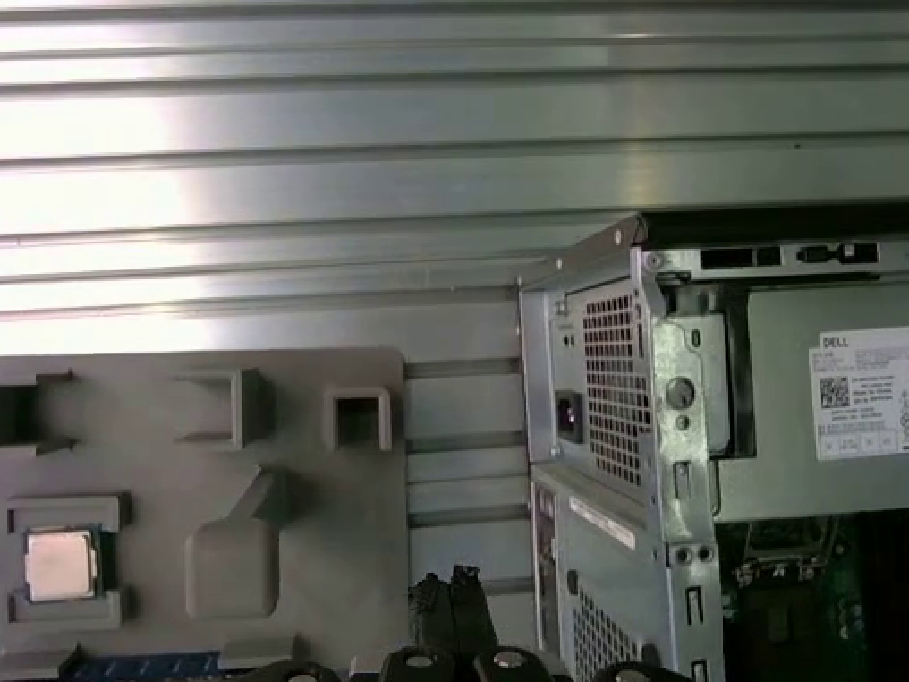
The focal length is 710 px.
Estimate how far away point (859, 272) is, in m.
0.228
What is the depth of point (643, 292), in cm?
22.0
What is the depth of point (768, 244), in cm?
22.5
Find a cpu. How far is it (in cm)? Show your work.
Position in the image: (63, 564)
Opposite edges: (25, 566), (97, 566)
Span in pixels = 97 - 25 = 72 px
True span ≈ 3.4 cm
Distance from the camera = focal length · true span / span in pixels = 710 · 3.4 / 72 = 33.5 cm
